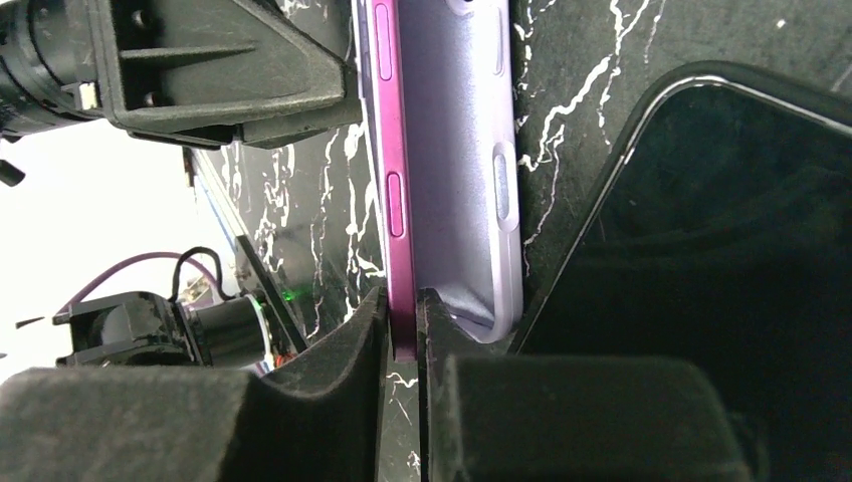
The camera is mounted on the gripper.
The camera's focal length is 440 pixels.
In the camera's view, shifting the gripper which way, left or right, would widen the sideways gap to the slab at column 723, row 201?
Left
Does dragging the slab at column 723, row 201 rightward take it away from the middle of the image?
Yes
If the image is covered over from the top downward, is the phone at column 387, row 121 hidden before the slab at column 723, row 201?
Yes
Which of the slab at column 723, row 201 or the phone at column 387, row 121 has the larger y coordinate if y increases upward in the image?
The phone
